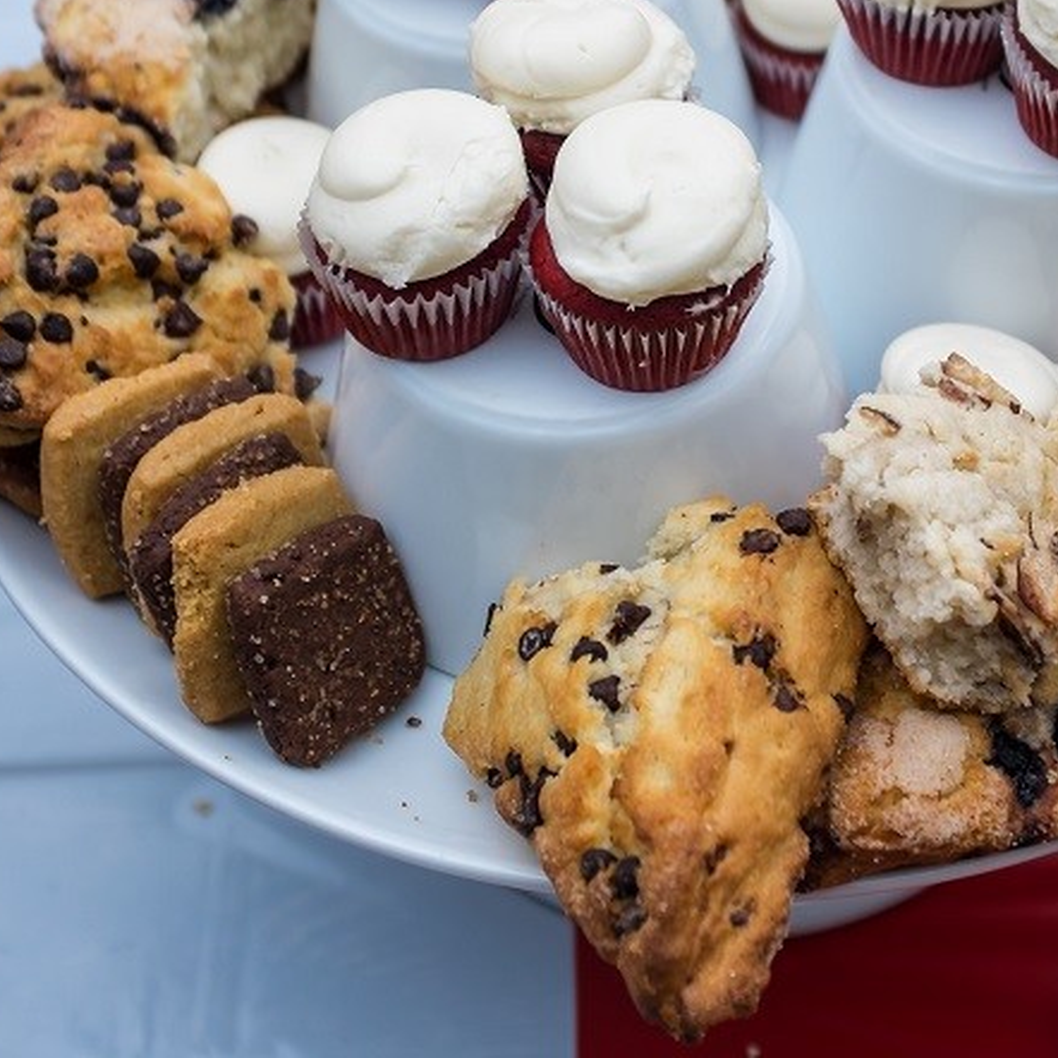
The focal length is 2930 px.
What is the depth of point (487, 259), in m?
0.563
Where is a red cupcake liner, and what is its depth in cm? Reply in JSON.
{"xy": [640, 331], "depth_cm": 55.3}
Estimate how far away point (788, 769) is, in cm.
53.4
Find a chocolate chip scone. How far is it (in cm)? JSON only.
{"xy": [671, 745], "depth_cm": 53.1}
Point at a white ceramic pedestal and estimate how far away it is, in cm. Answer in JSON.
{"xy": [575, 448], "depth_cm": 57.0}
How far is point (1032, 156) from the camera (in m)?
0.616
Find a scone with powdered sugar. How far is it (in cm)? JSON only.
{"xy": [951, 534], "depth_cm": 53.4}
